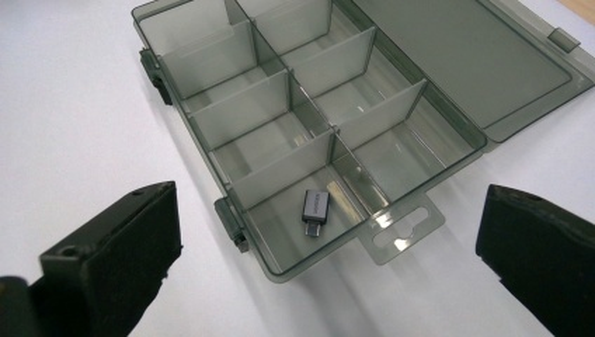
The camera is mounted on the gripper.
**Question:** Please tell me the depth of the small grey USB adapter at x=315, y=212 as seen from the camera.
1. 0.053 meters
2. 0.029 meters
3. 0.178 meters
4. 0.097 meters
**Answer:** 3

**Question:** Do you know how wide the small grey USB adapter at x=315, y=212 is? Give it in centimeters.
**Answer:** 1.3 centimeters

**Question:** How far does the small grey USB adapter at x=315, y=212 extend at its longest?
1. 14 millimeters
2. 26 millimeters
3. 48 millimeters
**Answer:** 2

